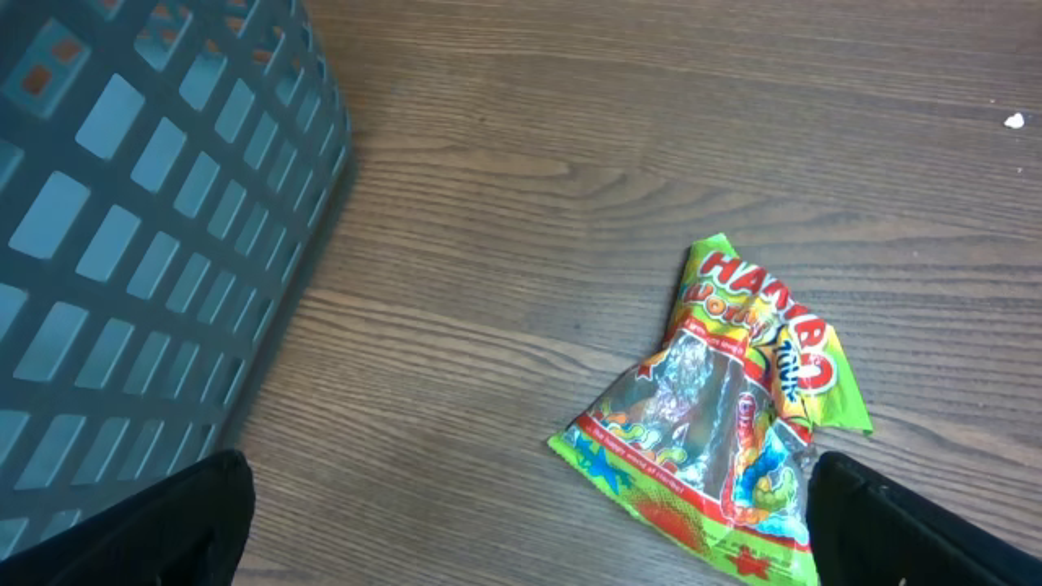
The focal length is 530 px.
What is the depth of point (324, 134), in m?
0.297
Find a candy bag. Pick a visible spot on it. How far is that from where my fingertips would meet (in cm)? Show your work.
Where the fingertips would meet: pixel (517, 482), depth ≈ 9.5 cm
Candy bag: pixel (689, 441), depth ≈ 26.5 cm
Ahead = object depth - fingertip depth = 26.5 - 9.5 = 17.0 cm
Right of the fingertips ≈ 8.5 cm
Down from the fingertips ≈ 4.0 cm
Distance = √(ahead² + right² + down²) = √(17.0² + 8.5² + 4.0²) = 19.4 cm
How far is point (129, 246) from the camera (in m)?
0.191
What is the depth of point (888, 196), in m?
0.334
